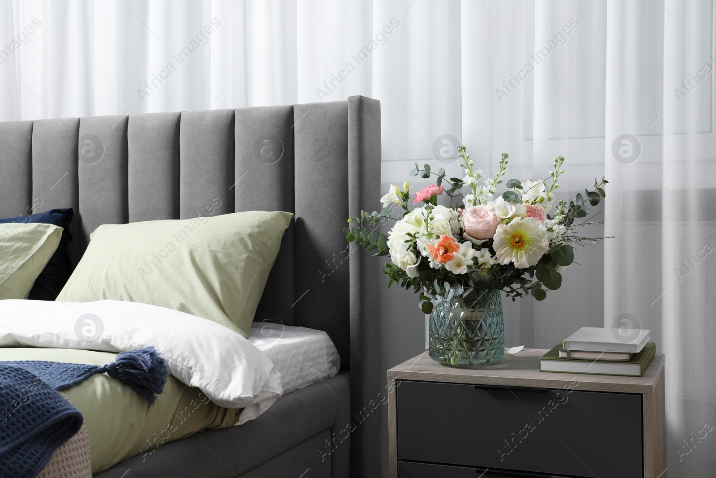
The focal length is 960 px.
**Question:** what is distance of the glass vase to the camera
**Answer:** ~1.86 meters

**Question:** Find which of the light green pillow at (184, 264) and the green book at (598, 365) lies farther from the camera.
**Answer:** the light green pillow

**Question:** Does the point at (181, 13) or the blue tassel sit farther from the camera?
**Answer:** the point at (181, 13)

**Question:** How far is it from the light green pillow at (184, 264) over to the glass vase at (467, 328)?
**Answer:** ~0.66 meters

